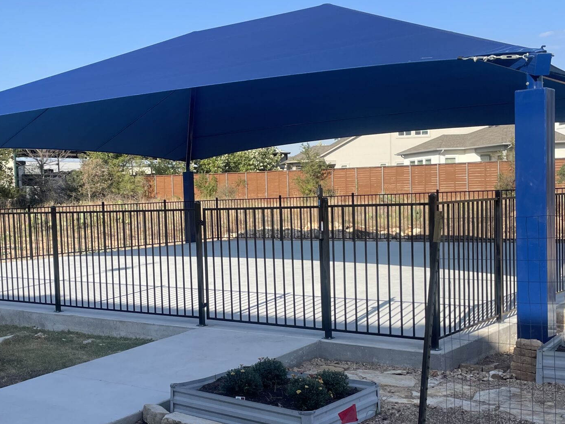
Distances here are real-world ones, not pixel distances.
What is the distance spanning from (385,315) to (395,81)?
411cm

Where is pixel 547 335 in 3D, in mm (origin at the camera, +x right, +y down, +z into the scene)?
(2405, 1127, 7227)

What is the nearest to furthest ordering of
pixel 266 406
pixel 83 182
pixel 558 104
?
pixel 266 406
pixel 558 104
pixel 83 182

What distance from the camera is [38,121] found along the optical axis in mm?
13584

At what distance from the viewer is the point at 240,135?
18696mm

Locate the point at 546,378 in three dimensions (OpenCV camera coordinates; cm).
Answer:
(229, 145, 690)

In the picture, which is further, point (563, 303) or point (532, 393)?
point (563, 303)

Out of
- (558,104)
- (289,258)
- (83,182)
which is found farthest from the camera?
(83,182)

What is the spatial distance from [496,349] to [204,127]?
35.9ft

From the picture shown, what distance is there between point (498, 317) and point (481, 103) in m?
6.23

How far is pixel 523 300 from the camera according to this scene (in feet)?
24.0

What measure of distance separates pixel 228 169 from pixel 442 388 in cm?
3842

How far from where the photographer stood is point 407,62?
7.82 m

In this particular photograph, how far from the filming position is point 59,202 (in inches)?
1410

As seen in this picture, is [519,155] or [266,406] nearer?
[266,406]

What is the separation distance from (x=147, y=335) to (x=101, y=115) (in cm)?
669

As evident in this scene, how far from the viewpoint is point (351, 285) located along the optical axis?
13.1 m

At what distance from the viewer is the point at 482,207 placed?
8930mm

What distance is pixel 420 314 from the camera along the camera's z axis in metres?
9.95

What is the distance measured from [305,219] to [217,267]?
12088mm

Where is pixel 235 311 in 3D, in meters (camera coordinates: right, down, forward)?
(-0.65, 1.39, 10.70)

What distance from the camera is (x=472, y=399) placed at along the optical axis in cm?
632
